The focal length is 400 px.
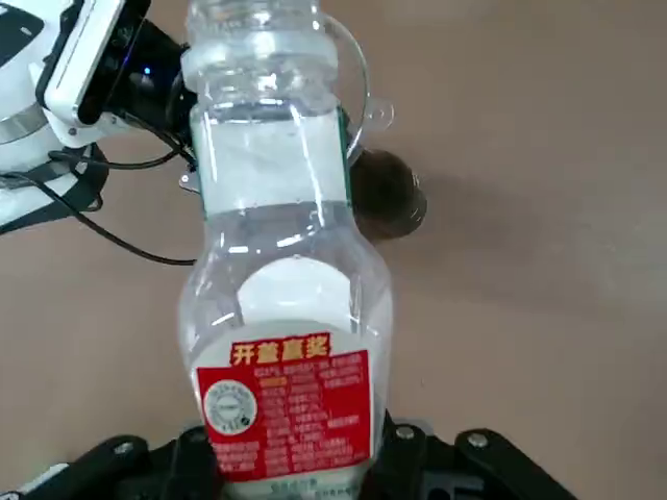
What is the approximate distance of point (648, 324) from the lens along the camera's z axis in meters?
0.479

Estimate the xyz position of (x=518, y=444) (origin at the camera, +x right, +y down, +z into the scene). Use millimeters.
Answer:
(234, 246, 510)

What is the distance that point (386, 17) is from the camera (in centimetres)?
62.8

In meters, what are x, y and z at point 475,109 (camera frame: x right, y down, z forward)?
(0.200, -0.202, 0.570)

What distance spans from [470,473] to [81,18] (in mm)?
339

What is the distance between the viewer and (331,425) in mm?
94

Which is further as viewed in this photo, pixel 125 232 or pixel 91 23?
pixel 125 232

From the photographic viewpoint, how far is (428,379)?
0.553 metres

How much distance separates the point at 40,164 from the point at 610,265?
2.058 ft

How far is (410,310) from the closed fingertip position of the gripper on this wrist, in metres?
0.432

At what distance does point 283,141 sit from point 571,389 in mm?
542

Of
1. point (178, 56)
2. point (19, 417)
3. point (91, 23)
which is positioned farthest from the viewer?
point (19, 417)

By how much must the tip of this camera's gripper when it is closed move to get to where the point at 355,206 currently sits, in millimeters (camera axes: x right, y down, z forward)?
(32, -104, 287)

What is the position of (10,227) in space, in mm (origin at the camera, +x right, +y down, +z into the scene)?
(-303, -23, 374)

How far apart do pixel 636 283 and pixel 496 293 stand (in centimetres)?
16.0

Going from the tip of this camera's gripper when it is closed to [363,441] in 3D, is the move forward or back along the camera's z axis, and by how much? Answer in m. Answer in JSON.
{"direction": "back", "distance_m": 0.060}

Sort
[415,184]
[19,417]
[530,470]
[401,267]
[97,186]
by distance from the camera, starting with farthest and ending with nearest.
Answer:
[19,417]
[401,267]
[415,184]
[97,186]
[530,470]

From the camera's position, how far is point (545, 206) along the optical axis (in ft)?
1.734

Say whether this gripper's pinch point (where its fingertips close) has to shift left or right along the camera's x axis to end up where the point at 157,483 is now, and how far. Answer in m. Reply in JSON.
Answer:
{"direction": "left", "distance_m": 0.027}

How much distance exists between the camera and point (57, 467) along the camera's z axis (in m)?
0.732

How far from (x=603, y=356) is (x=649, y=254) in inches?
5.36

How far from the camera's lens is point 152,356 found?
2.318ft

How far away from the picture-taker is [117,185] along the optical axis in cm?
77.2

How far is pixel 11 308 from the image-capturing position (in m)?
0.833

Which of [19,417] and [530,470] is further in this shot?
[19,417]

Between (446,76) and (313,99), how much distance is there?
22.10 inches

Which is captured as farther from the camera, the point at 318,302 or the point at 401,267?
the point at 401,267
